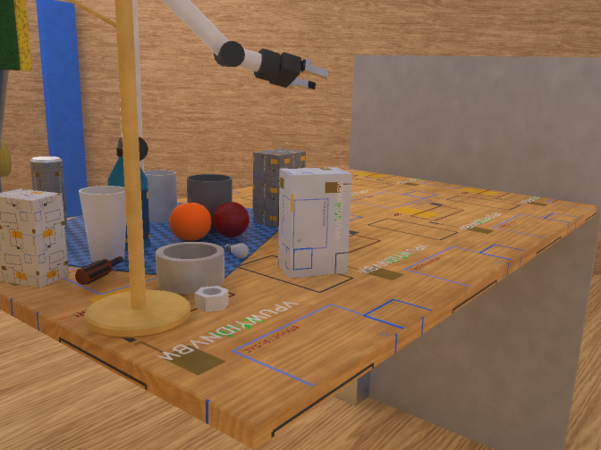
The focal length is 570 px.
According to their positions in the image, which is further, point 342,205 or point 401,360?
point 401,360

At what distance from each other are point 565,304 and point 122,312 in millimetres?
1305

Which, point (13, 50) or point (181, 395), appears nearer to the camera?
point (181, 395)

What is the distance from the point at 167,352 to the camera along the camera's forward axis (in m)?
0.638

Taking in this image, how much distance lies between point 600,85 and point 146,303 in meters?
1.274

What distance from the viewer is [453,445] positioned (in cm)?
182.5

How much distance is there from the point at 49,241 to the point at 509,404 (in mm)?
1461

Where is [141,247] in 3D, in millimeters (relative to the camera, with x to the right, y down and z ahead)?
(-191, 27, 702)

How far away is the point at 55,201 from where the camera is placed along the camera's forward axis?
827 mm

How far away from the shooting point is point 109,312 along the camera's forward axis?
2.314 feet

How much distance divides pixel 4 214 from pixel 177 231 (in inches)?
11.34

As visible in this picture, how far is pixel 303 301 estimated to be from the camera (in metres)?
0.788

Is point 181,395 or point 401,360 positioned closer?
point 181,395

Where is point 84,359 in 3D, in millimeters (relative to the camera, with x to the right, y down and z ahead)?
(-870, 544, 2369)

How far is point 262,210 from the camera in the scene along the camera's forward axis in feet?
3.847

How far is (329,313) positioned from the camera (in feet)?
2.450

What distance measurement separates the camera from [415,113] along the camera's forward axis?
1777 millimetres
